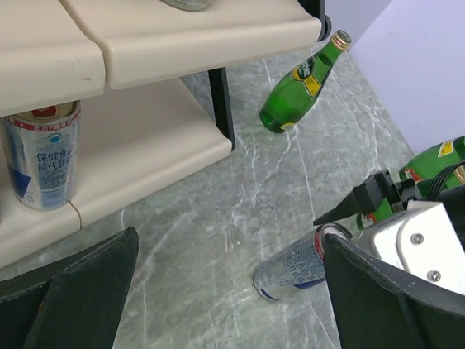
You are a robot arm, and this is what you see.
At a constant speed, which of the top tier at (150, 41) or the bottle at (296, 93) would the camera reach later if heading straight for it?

The bottle.

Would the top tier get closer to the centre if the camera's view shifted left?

Yes.

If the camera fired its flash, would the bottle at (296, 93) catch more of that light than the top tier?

No.

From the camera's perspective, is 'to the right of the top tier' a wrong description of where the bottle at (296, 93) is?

No.

